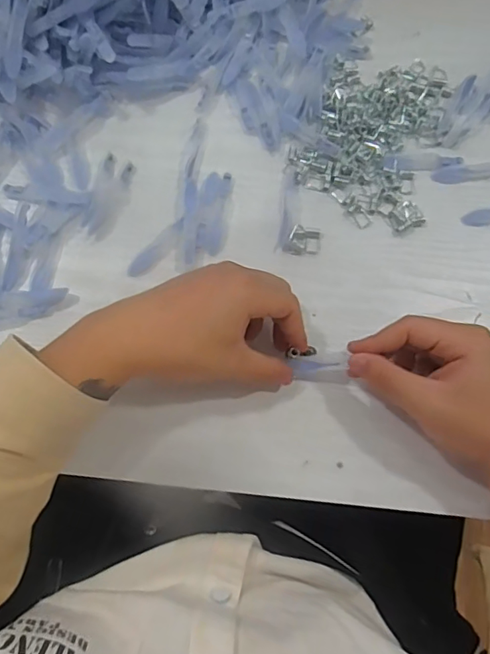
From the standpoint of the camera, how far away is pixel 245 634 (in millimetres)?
354

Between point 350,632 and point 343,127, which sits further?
point 343,127

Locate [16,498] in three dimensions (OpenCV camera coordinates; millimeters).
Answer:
(-154, 115, 338)

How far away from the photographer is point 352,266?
44.3 cm

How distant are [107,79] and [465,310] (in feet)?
1.27

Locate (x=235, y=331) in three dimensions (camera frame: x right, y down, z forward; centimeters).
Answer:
(-0.7, 0.3, 35.3)

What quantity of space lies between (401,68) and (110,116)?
0.29 metres

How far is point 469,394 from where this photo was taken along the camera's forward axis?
340mm

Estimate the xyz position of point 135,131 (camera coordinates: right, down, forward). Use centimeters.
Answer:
(-10.4, -18.6, 46.1)

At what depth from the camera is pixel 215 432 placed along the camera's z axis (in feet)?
1.34

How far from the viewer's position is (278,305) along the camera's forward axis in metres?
0.37

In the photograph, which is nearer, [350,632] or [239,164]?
[350,632]

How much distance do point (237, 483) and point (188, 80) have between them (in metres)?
0.37

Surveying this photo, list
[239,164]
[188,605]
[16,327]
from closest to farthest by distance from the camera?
[188,605], [16,327], [239,164]

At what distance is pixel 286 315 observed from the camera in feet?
1.22

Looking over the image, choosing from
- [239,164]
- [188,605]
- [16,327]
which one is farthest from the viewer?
[239,164]

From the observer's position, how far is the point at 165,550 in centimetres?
41.0

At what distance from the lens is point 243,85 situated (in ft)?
1.55

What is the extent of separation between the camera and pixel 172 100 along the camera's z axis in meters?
0.47

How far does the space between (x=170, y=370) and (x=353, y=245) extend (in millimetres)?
203

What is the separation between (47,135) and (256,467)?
352 millimetres

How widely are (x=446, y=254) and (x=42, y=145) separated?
381mm

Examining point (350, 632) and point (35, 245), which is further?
point (35, 245)
